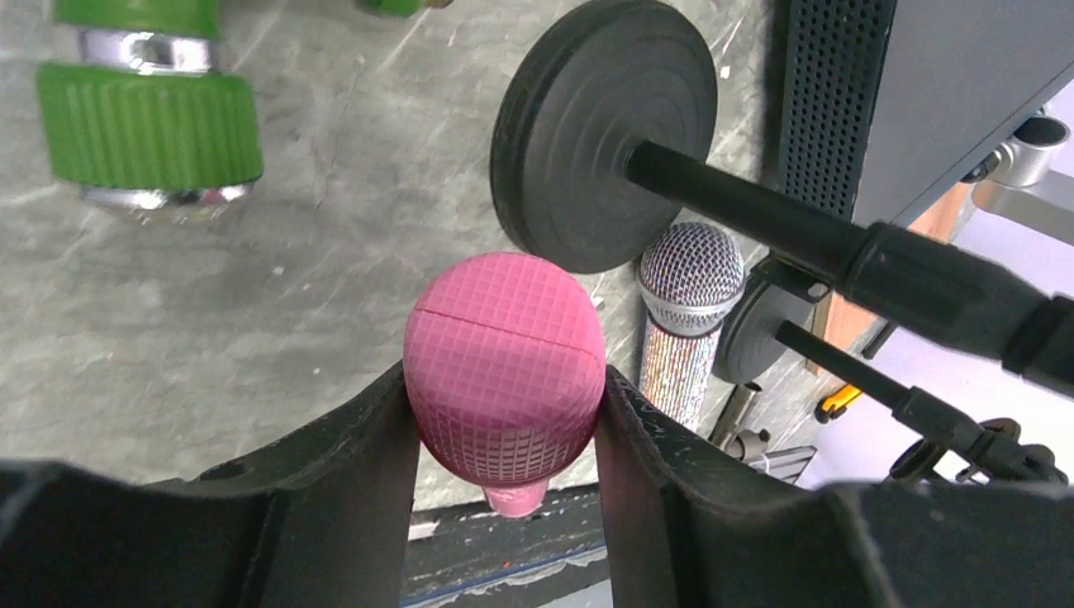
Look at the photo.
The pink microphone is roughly 1.7 inches across.
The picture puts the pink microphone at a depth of 4.0 inches.
